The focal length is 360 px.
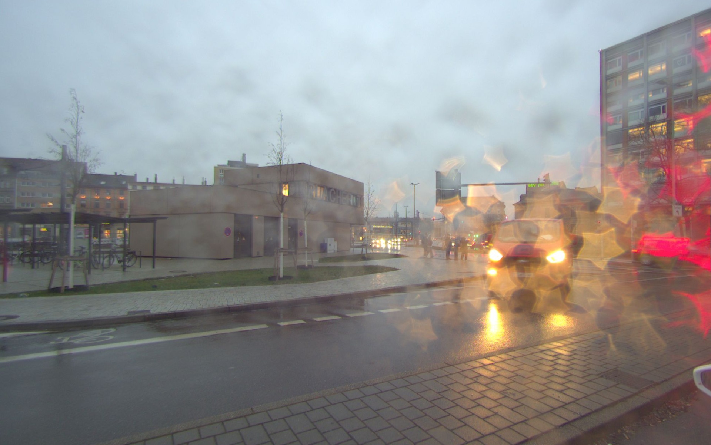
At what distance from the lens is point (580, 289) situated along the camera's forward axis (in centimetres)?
902

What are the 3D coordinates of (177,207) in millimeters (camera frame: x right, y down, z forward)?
(-12095, -1129, 24434)

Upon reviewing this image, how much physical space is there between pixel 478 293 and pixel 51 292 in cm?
1149

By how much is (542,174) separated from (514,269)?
72.6ft

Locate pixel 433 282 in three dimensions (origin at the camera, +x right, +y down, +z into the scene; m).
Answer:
(2.37, 1.72, 11.47)

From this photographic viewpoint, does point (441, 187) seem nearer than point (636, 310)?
No

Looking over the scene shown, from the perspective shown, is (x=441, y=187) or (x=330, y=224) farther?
(x=330, y=224)

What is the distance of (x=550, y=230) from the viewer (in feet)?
30.9

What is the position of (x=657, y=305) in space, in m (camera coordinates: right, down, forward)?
(5.96, 1.52, 7.25)

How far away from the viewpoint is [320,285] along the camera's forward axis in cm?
1023

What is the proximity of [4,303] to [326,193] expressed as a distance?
2813 centimetres

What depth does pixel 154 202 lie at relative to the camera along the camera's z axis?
2542cm

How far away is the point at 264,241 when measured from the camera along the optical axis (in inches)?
1080

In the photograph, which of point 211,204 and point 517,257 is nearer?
point 517,257

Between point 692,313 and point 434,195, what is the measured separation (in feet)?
67.4

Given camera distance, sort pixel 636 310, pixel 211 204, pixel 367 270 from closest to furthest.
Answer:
pixel 636 310 < pixel 367 270 < pixel 211 204

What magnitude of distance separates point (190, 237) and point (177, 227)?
148 cm

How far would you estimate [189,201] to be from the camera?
24000mm

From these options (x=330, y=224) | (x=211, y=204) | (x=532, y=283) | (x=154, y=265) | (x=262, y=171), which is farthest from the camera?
(x=330, y=224)

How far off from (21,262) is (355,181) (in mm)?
29124

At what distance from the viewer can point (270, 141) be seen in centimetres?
1328

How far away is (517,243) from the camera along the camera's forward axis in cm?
949

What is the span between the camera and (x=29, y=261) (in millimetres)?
19574
